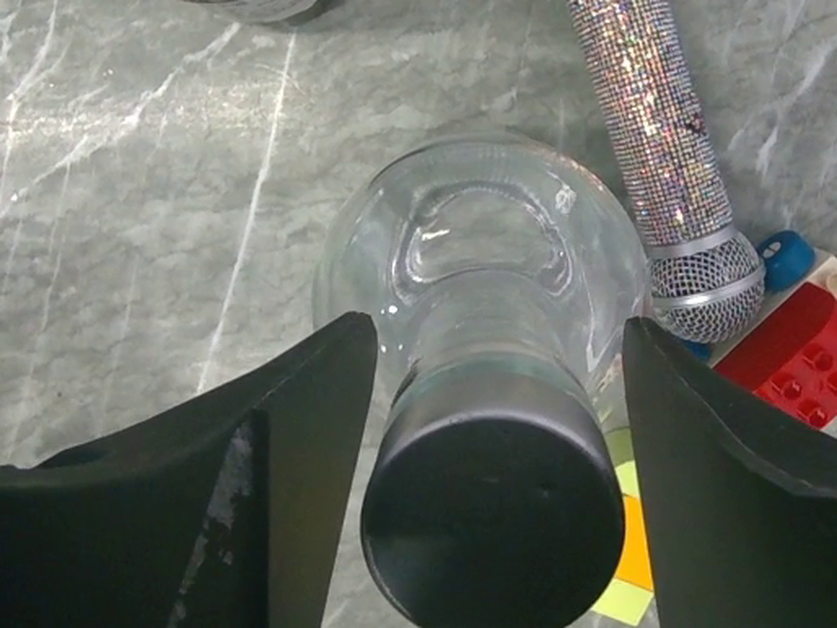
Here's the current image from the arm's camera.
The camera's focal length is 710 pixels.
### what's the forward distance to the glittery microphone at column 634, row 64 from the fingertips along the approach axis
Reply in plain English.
To be level with the glittery microphone at column 634, row 64, the gripper must still advance 15.1 cm.

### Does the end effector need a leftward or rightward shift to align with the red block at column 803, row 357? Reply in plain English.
Measured against the claw, the red block at column 803, row 357 lies right.

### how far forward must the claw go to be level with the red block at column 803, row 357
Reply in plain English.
The remaining forward travel before the fingers are even with the red block at column 803, row 357 is 5.9 cm.

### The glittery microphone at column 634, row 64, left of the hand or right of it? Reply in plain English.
In this image, the glittery microphone at column 634, row 64 sits on the gripper's right.

